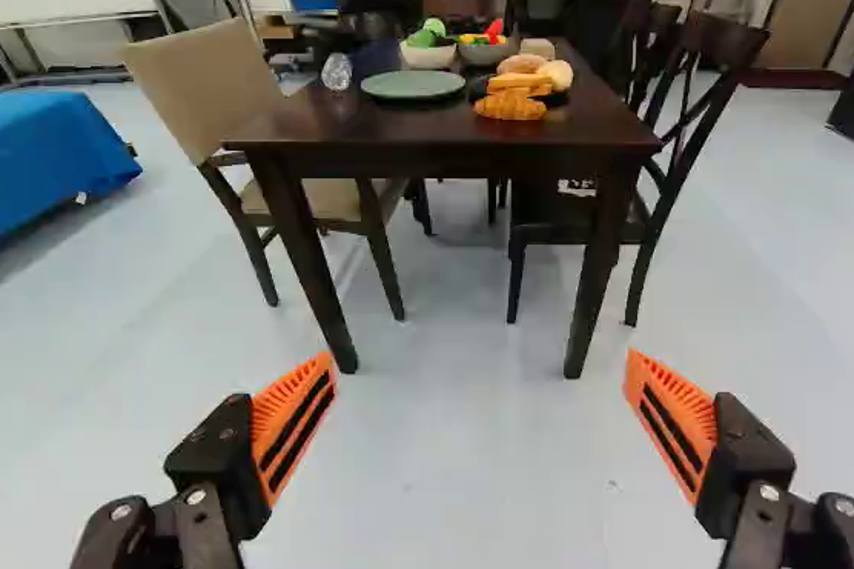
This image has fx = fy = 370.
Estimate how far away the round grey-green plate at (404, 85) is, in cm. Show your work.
True size ≈ 24.1 cm
Edges: (361, 85), (464, 85)
Size in the image = 464 - 361 = 103 px
Distance from the camera = focal length * true size / size in the image = 370 * 24.1 / 103 = 86.6 cm
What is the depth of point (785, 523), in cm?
9.4
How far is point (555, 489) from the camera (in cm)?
85.9
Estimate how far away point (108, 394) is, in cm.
105.5
